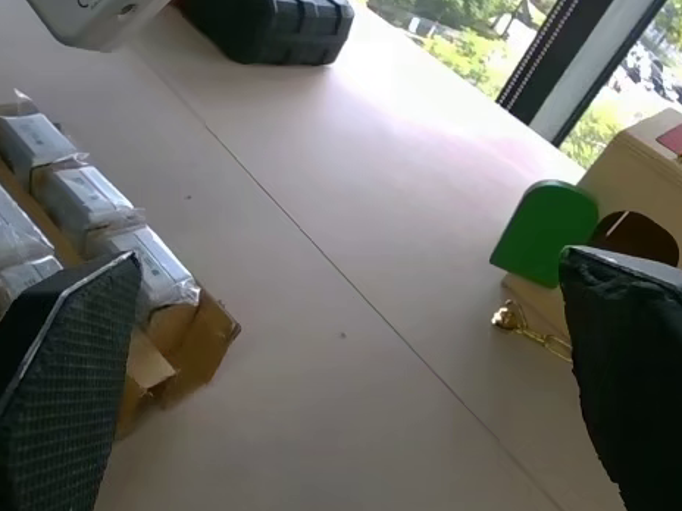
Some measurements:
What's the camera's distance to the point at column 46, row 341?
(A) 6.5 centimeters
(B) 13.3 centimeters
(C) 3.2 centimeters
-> A
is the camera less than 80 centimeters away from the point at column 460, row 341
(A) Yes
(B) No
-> A
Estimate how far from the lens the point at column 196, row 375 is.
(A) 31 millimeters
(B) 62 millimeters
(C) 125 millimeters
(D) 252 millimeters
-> D
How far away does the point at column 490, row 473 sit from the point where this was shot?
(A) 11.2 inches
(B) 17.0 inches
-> A
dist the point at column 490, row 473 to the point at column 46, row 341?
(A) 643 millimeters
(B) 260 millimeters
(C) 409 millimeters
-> B
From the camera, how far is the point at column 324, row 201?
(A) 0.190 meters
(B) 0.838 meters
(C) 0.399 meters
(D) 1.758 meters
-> C
